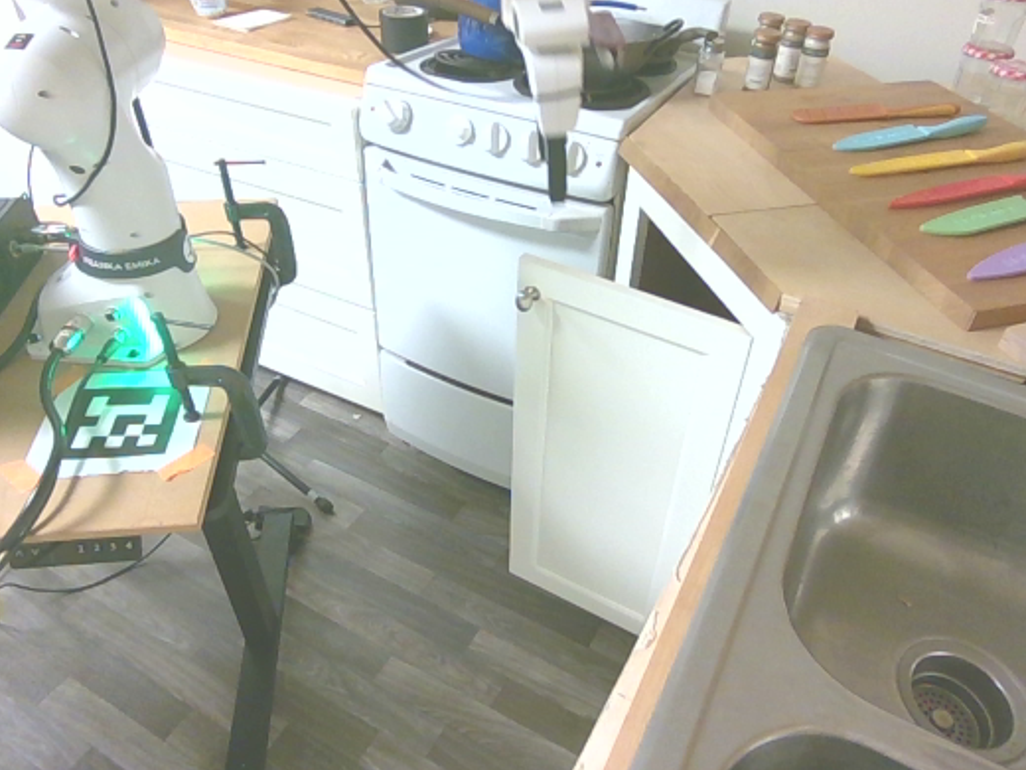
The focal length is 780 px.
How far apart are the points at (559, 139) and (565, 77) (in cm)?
8.4
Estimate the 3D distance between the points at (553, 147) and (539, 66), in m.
0.102
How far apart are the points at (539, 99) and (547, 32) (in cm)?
5.8
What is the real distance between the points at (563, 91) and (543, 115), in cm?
2.8
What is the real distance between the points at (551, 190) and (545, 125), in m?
0.110
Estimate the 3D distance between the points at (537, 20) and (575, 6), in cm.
4.0
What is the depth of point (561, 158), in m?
0.806
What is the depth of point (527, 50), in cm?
71.3
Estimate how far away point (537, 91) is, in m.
0.716
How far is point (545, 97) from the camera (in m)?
0.719
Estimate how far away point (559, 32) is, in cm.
69.4
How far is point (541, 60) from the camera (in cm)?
70.6
